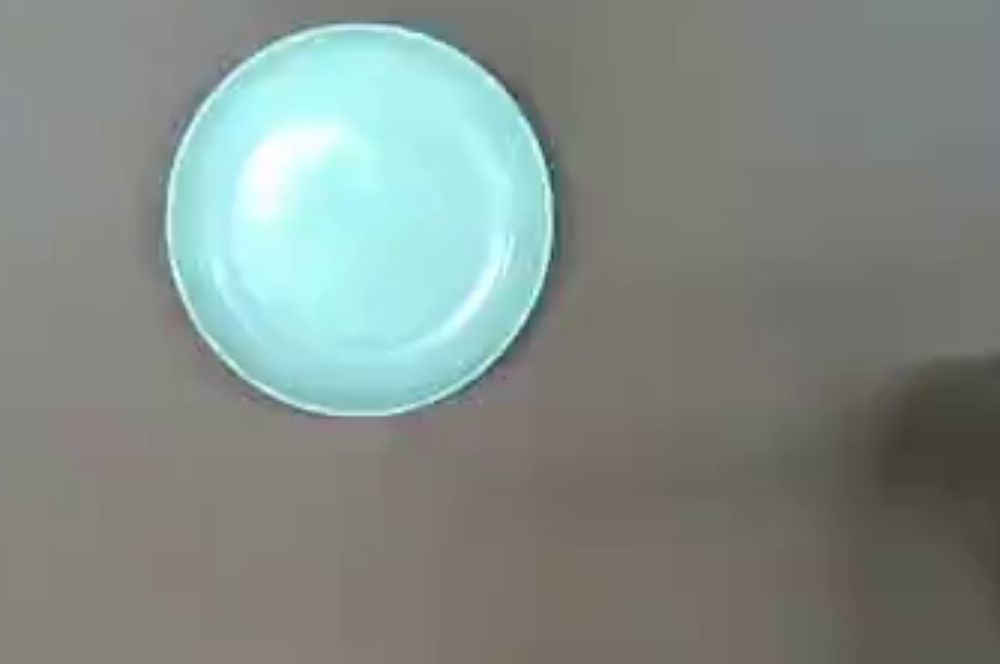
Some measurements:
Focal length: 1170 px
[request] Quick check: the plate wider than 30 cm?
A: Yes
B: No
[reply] B
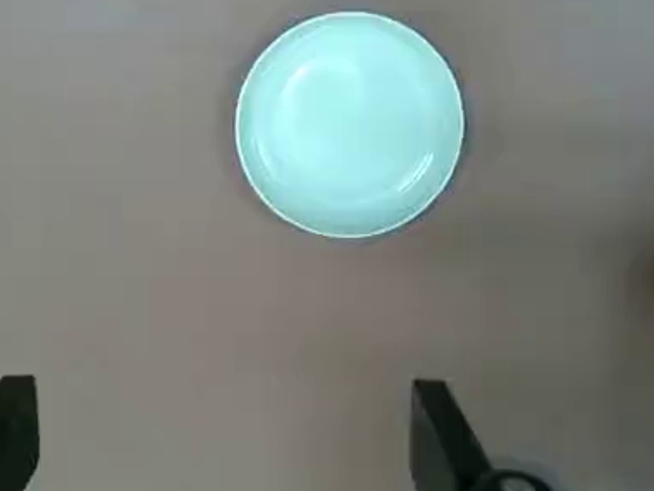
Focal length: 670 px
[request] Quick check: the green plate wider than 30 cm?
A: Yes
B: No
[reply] B
